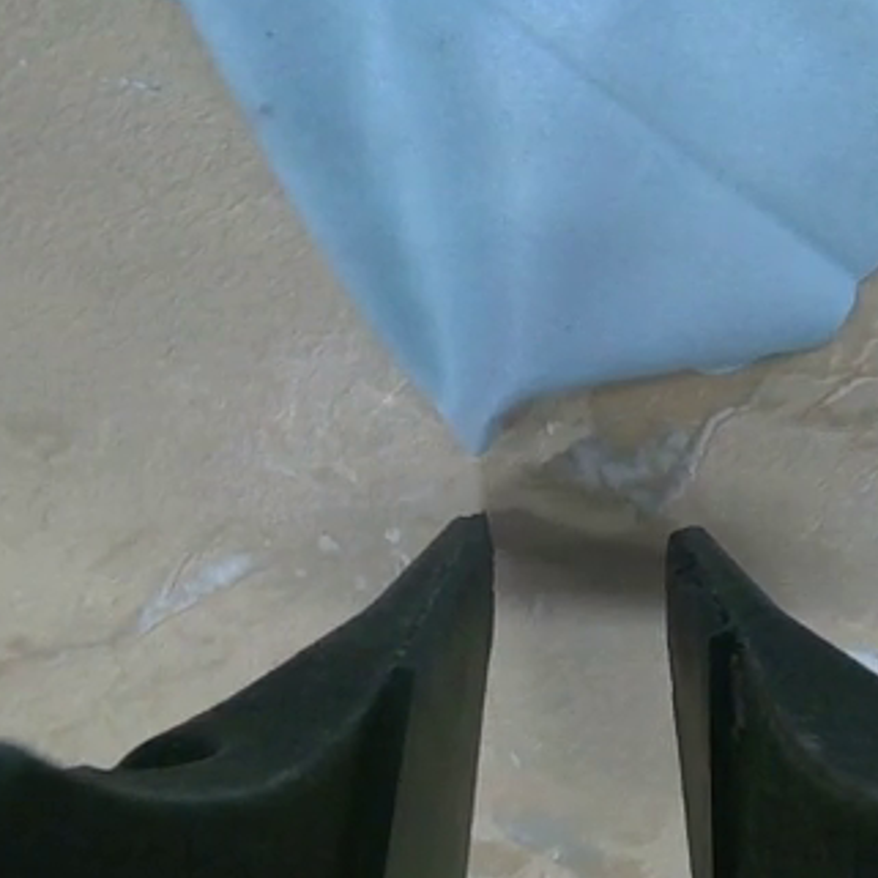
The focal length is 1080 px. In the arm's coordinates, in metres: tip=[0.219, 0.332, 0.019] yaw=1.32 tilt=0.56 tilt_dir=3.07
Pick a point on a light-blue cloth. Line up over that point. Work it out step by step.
Light-blue cloth: pixel (603, 102)
Going straight down, the gripper lands at: (589, 537)
Gap right in the image ~ 0.003 m
Gap up in the image ~ 0.061 m
Image right, in the arm's axes = (cos(yaw), sin(yaw)) = (cos(1.32), sin(1.32)) = (0.248, 0.969)
Image up, in the arm's axes = (-sin(yaw), cos(yaw)) = (-0.969, 0.248)
Move = gap right * image right + gap up * image up = 0.003 * (0.248, 0.969) + 0.061 * (-0.969, 0.248) = (-0.058, 0.018) m
Goal = tip + move = (0.219, 0.332) + (-0.058, 0.018) = (0.161, 0.350) m
Length of the move = sqrt((-0.058)**2 + 0.018**2) = 0.061 m
Lined up before moving (within 0.02 m)? 0.061 >= 0.02, so no
